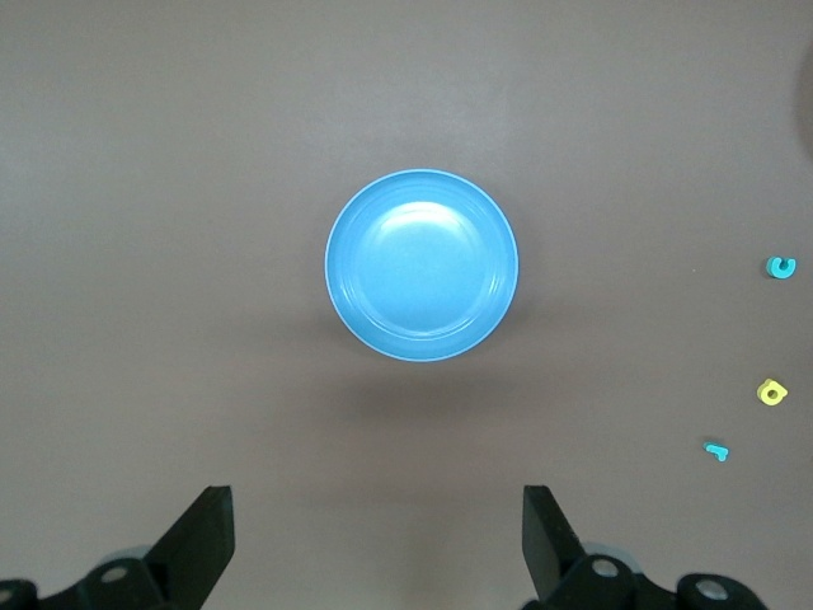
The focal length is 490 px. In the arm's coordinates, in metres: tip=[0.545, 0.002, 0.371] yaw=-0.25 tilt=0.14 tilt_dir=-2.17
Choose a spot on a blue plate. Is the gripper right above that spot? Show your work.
Blue plate: at (422, 266)
Spot straight below the gripper: (417, 291)
Offset right in the picture ≈ 0.005 m
Offset up in the picture ≈ 0.026 m
Picture right, in the arm's axes = (cos(yaw), sin(yaw)) = (cos(-0.25), sin(-0.25)) = (0.969, -0.247)
Picture up, in the arm's axes = (-sin(yaw), cos(yaw)) = (0.247, 0.969)
Move = offset right × picture right + offset up × picture up = 0.005 × (0.969, -0.247) + 0.026 × (0.247, 0.969) = (0.011, 0.024) m
Goal = tip + move = (0.545, 0.002) + (0.011, 0.024) = (0.556, 0.026) m
Distance to move = √(0.011² + 0.024²) = 0.026 m
Lined up (within 0.02 m)? 0.026 ≥ 0.02, so no
